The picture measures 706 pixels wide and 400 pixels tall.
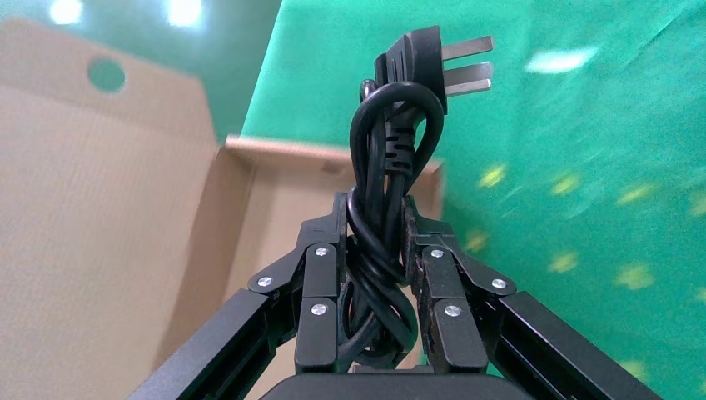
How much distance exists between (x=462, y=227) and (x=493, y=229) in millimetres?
20

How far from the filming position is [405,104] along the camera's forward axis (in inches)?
5.37

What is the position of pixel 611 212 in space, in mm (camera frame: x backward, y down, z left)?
(-223, 5, -160)

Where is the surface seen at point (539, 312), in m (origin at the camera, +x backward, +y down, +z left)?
(-0.094, 0.028, -0.048)

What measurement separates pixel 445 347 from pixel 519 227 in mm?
185

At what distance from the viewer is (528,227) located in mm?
240

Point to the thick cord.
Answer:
(385, 166)

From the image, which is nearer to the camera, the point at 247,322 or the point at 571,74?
the point at 247,322

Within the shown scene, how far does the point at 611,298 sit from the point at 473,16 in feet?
0.72

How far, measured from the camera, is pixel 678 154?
0.701ft

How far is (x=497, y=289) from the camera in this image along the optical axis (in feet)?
0.34

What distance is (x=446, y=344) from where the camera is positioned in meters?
0.08

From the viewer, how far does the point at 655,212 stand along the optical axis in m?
0.21

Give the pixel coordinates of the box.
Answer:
(267,217)

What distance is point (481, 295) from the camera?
0.344ft

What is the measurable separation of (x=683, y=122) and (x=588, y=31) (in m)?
0.08

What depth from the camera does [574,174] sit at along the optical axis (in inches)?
9.18

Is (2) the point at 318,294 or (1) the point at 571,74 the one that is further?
(1) the point at 571,74

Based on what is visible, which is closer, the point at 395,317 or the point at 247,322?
the point at 247,322
